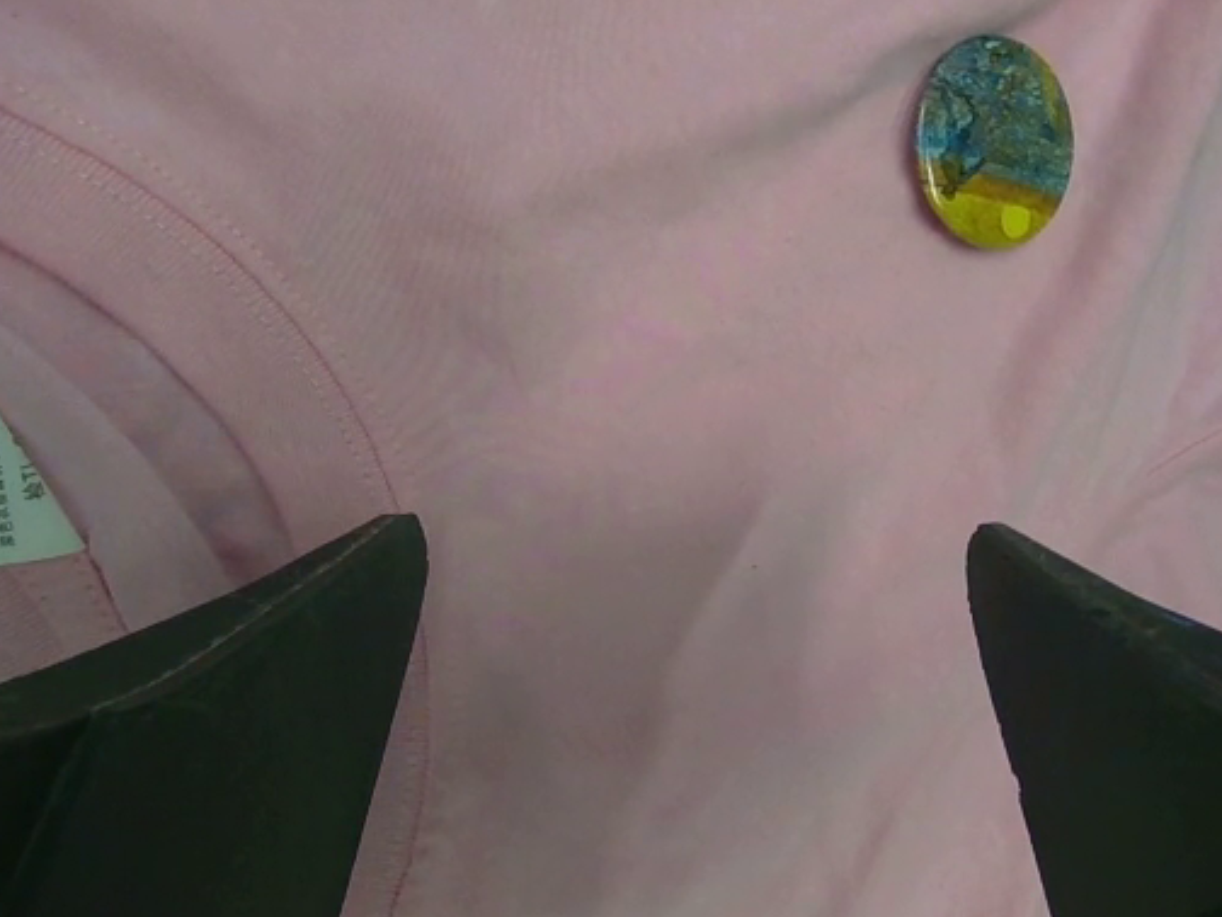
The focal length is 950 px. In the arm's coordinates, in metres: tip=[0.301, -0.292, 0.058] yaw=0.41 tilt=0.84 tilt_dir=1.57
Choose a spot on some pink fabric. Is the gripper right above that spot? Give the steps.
Pink fabric: at (454, 180)
Where the gripper would land: (617, 499)
Gap right in the image ≈ -0.030 m
Gap up in the image ≈ 0.058 m
Image right, in the arm's axes = (cos(yaw), sin(yaw)) = (cos(0.41), sin(0.41)) = (0.917, 0.399)
Image up, in the arm's axes = (-sin(yaw), cos(yaw)) = (-0.399, 0.917)
Move = gap right × image right + gap up × image up = -0.030 × (0.917, 0.399) + 0.058 × (-0.399, 0.917) = (-0.051, 0.041) m
Target = tip + move = (0.301, -0.292) + (-0.051, 0.041) = (0.250, -0.251) m
Distance to move = √((-0.051)² + 0.041²) = 0.065 m
Lined up (within 0.02 m)? 0.065 ≥ 0.02, so no
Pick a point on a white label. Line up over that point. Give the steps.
White label: at (6, 520)
Where the gripper would land: (617, 499)
Gap right in the image ≈ -0.098 m
Gap up in the image ≈ 0.005 m (measured in the arm's xy plane; from this camera angle, the point appears below the landing spot)
Image right, in the arm's axes = (cos(yaw), sin(yaw)) = (cos(0.41), sin(0.41)) = (0.917, 0.399)
Image up, in the arm's axes = (-sin(yaw), cos(yaw)) = (-0.399, 0.917)
Move = gap right × image right + gap up × image up = -0.098 × (0.917, 0.399) + 0.005 × (-0.399, 0.917) = (-0.092, -0.035) m
Target = tip + move = (0.301, -0.292) + (-0.092, -0.035) = (0.209, -0.327) m
Distance to move = √((-0.092)² + (-0.035)²) = 0.098 m
Lined up already (within 0.02 m)? 0.098 ≥ 0.02, so no
